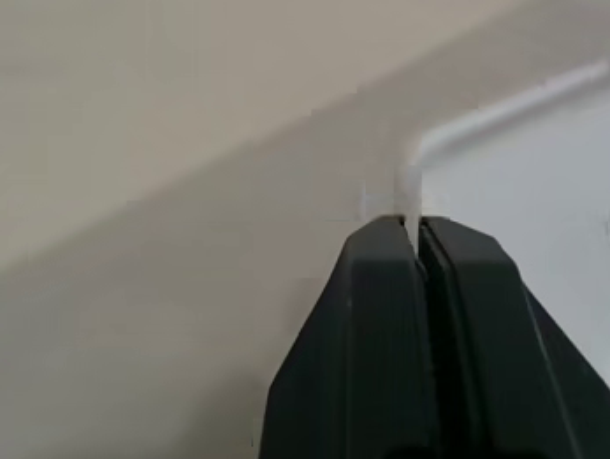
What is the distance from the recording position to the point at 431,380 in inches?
2.51

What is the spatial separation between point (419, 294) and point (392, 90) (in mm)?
272

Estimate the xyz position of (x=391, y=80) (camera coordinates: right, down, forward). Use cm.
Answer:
(4.3, -7.5, 34.1)

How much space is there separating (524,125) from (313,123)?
174mm

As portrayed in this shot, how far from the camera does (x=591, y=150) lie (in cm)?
14.7

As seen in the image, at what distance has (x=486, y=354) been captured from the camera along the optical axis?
2.55 inches

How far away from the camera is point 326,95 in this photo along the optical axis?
32.4cm

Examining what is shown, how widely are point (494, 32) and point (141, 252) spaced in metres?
0.27

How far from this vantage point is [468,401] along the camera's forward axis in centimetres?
6.2

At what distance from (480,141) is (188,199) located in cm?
14.5

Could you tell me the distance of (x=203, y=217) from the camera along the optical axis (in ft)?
0.80

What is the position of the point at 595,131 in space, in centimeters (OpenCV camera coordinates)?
(6.5, -2.2, 14.9)

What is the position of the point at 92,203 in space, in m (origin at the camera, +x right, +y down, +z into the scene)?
(-0.073, -0.009, 0.247)

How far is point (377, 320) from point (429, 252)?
0.02 metres

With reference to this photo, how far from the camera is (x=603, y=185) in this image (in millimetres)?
149

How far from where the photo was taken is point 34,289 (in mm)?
209

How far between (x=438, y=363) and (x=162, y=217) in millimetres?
182

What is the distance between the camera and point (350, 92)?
328 mm
